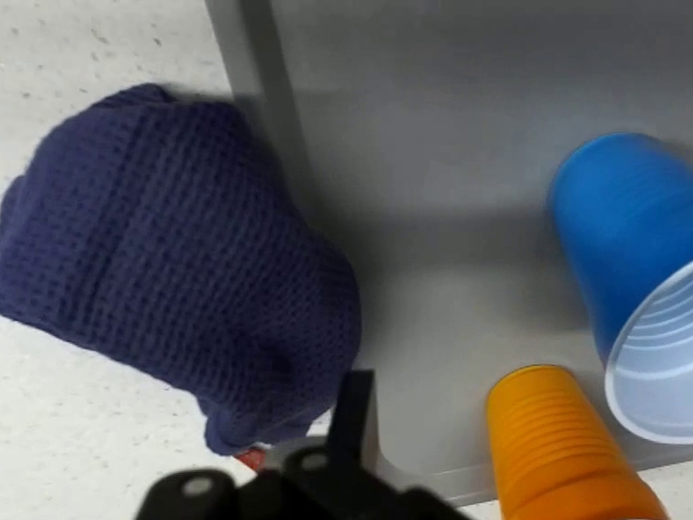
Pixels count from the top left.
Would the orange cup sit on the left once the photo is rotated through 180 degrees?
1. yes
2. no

1. yes

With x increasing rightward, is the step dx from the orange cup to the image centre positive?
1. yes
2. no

2. no

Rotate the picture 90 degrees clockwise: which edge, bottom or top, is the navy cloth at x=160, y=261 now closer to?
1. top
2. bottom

1. top

